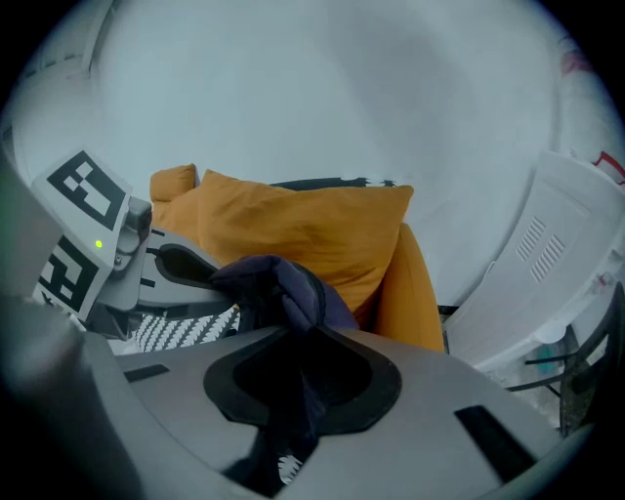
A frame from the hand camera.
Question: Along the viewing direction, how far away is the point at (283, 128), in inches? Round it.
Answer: 13

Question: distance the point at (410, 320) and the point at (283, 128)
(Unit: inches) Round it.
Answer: 21

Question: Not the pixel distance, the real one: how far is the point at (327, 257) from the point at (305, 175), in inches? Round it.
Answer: 11

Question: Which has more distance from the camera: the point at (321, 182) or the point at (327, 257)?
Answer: point at (321, 182)

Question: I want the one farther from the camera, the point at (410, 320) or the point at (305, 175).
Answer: point at (305, 175)

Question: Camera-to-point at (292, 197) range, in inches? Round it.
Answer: 11

